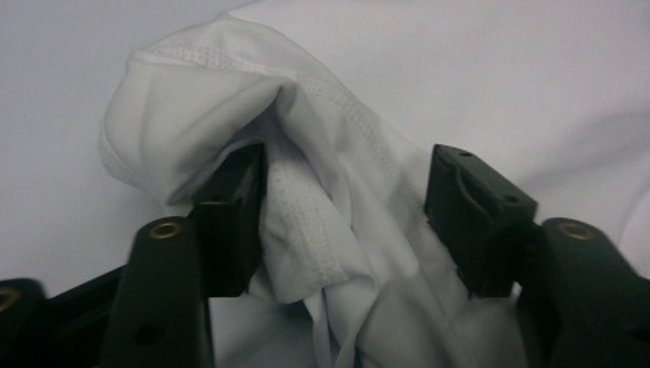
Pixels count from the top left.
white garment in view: yep
